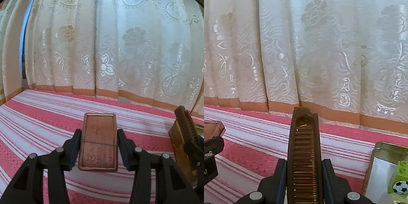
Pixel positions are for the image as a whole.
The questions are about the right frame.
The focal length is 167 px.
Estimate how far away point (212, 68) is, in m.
0.456
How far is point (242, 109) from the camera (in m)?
0.480
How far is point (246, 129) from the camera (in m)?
0.372
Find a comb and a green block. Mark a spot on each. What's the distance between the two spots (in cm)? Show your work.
Comb: at (305, 170), depth ≈ 11.2 cm
Green block: at (404, 177), depth ≈ 17.9 cm
Gap in the image plane ≈ 13.6 cm
Depth gap = 17.9 − 11.2 = 6.7 cm
Total distance = √(gap in the image plane² + depth gap²) = √(13.6² + 6.7²) = 15.2 cm
